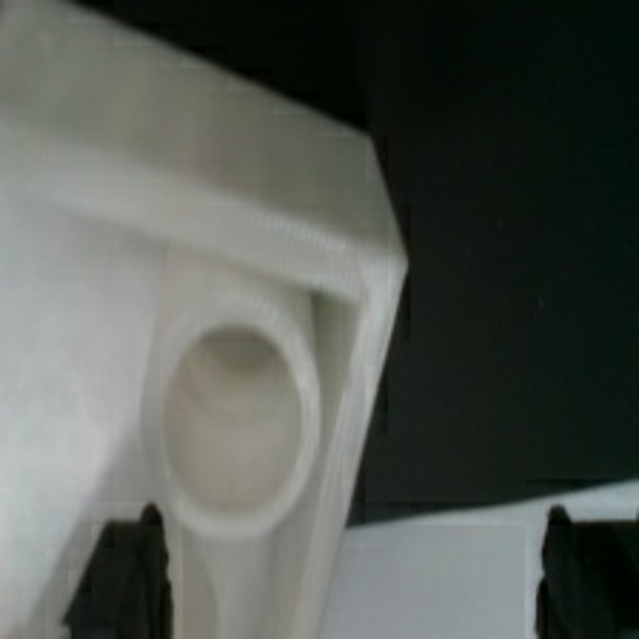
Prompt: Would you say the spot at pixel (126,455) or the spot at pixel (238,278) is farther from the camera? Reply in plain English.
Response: In terms of distance to the camera, between the spot at pixel (126,455) and the spot at pixel (238,278) the larger belongs to the spot at pixel (126,455).

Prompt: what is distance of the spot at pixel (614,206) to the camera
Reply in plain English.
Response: The distance from the camera to the spot at pixel (614,206) is 121 millimetres.

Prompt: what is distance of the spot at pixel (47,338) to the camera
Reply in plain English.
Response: The camera sees the spot at pixel (47,338) at a depth of 107 millimetres.

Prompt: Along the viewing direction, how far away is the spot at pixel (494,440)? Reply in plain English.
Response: From the viewpoint of this photo, the spot at pixel (494,440) is 141 millimetres away.

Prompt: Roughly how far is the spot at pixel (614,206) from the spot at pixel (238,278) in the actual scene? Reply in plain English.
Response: distance from the spot at pixel (614,206) to the spot at pixel (238,278) is roughly 101 millimetres

